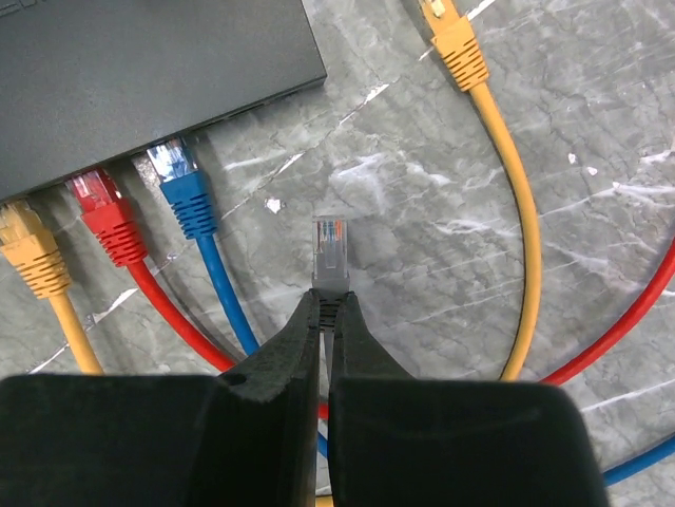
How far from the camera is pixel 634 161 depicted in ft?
0.559

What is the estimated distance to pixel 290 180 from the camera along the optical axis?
0.158 meters

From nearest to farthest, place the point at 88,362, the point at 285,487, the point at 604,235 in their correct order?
the point at 285,487 < the point at 88,362 < the point at 604,235

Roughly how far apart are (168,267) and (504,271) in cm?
13.9

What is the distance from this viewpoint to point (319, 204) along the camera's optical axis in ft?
0.531

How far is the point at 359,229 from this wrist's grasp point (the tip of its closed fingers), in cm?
3.4

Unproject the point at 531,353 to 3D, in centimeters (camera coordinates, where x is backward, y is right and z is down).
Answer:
(-19.2, 8.6, 4.7)

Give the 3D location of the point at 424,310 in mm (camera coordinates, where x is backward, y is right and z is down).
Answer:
(-180, 34, 25)

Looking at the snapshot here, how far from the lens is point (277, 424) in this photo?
48mm

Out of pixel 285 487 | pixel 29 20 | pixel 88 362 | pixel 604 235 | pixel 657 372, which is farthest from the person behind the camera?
pixel 657 372

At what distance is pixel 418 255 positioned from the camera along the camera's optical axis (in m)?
0.172

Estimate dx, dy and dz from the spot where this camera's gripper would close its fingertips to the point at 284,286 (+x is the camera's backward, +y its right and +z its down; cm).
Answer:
(-2.1, -2.0, -0.4)

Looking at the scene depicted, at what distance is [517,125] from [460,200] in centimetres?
3.6

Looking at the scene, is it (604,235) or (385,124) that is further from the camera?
(604,235)

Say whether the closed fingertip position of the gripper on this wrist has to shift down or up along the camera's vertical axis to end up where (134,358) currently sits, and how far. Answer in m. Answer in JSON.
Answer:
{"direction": "down", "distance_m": 0.026}

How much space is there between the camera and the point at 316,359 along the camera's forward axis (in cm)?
9.0

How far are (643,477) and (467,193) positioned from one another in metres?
0.192

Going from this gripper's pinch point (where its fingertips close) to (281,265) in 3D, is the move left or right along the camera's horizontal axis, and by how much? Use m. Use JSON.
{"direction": "left", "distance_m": 0.021}

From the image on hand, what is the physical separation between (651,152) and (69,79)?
8.38 inches

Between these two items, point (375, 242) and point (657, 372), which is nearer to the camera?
point (375, 242)

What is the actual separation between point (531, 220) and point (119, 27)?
157 millimetres

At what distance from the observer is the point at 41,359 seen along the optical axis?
0.168 metres

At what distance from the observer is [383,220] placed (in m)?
0.166

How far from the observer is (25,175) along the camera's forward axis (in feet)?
0.408

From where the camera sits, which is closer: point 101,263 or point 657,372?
point 101,263

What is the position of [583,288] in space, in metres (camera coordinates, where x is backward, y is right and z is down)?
(-0.185, 0.107, 0.017)

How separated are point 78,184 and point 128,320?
0.060m
